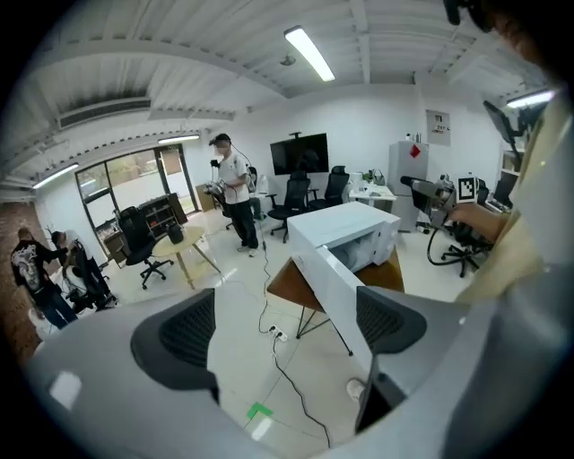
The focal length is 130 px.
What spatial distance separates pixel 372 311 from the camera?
0.055m

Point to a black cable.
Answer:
(295, 388)

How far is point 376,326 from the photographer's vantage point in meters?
0.051
